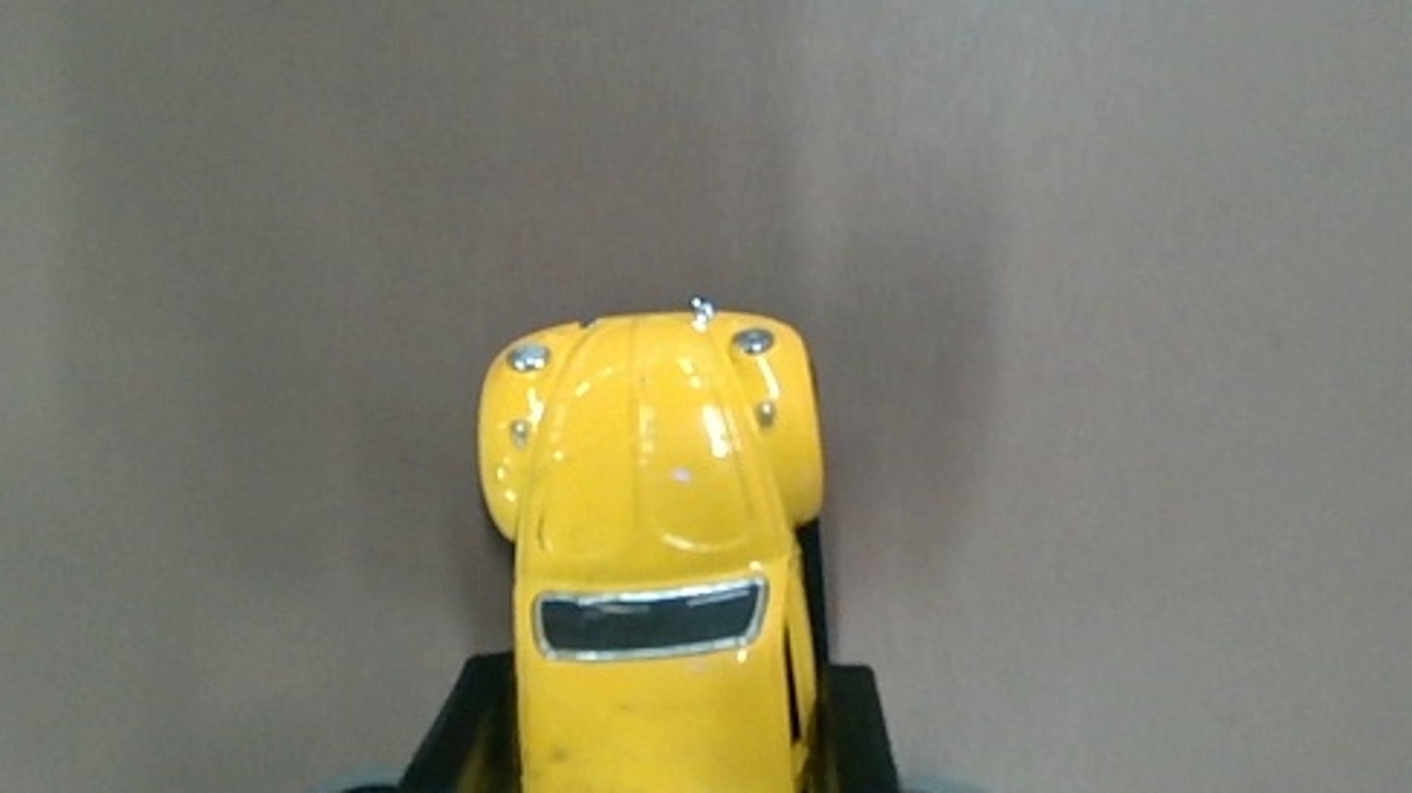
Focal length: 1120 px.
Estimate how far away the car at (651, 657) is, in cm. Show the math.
Physical size ≈ 3.7 cm
Edge pixels: (517, 665), (817, 649)
Size in pixels = √((817 - 517)² + (665 - 649)²) = 300 px
Distance from the camera = focal length · physical size / size in pixels = 1120 · 3.7 / 300 = 13.8 cm
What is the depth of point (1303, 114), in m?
0.17
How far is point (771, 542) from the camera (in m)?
0.14
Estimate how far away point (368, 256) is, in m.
0.17
